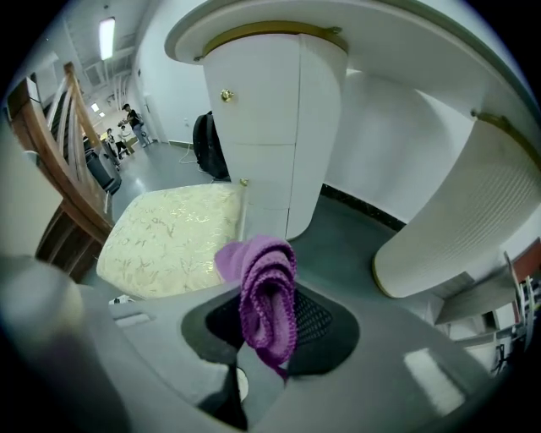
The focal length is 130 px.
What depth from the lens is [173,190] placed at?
0.845ft

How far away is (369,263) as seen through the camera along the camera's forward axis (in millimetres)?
531

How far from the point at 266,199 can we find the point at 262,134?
7.82 inches

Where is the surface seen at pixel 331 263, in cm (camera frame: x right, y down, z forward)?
(29.5, 23.3, 55.5)

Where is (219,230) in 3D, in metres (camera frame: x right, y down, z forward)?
(-0.078, 0.024, 0.186)

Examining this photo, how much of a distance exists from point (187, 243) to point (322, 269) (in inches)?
22.26

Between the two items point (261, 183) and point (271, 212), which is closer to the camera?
point (261, 183)

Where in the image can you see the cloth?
[269,297]

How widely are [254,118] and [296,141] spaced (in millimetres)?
104

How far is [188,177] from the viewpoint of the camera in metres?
1.100

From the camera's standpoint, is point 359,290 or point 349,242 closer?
point 359,290

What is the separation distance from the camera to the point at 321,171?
1.215ft

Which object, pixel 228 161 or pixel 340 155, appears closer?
pixel 228 161

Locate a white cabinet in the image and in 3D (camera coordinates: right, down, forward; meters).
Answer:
(270, 128), at (0.001, -0.179, 0.232)

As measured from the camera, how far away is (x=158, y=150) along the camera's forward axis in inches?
75.80

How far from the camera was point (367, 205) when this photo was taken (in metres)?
0.684

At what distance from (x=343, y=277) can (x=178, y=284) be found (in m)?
0.625

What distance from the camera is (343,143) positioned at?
1.835 ft

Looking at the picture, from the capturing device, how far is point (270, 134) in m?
0.243

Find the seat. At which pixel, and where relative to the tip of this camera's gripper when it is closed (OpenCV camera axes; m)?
[170, 241], offset (-0.152, -0.011, 0.063)
